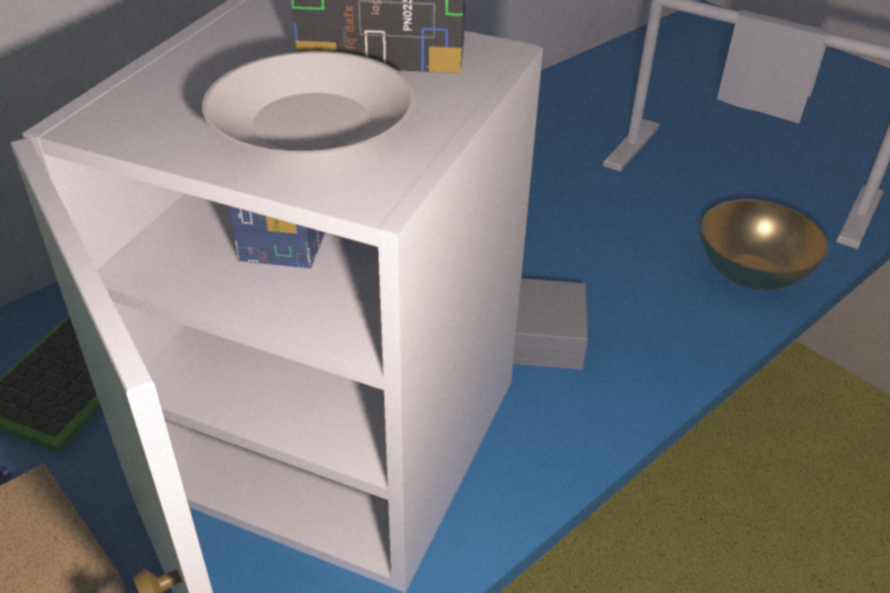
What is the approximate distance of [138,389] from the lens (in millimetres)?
463

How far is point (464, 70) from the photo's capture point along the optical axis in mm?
741

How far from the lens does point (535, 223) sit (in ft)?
4.24

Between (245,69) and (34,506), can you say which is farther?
(34,506)

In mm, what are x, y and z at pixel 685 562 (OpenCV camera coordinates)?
(453, 502, 1675)

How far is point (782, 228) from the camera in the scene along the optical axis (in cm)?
123.3

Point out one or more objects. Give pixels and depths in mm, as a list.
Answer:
- bowl (762, 244): 1244 mm
- box (551, 324): 1054 mm

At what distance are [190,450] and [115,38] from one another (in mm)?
503

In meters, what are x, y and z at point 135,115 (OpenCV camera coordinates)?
(-0.235, -0.138, 0.675)

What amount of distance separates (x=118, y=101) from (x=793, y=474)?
1.59 metres

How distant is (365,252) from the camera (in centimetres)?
77.2

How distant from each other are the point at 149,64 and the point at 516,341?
515 mm

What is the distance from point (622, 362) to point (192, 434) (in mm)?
507

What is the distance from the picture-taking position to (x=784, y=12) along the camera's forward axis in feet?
5.93

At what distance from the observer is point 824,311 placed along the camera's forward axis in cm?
118.7

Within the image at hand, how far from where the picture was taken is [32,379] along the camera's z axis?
101.8cm

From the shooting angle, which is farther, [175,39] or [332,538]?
[332,538]

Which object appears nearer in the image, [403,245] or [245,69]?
[403,245]
